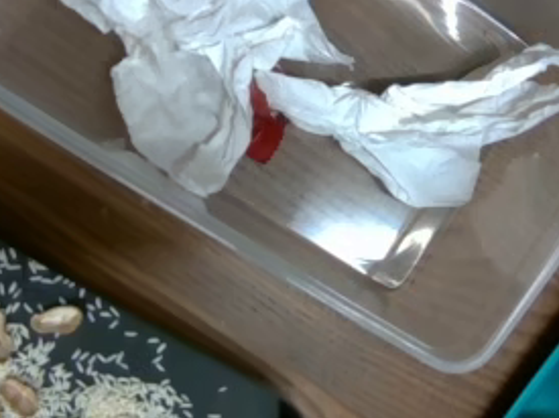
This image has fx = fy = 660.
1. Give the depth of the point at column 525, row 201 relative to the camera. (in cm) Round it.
37 centimetres
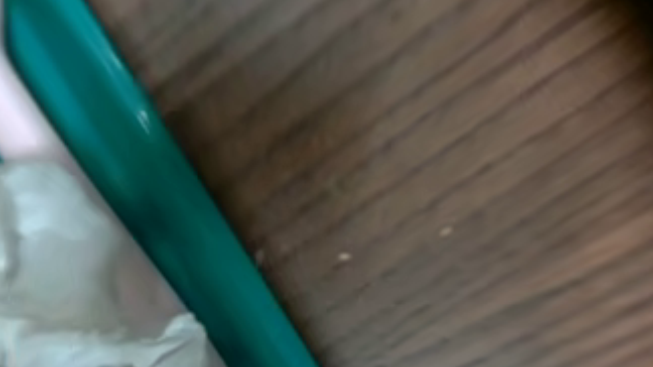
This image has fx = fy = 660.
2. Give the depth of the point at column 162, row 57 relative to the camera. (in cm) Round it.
15 centimetres
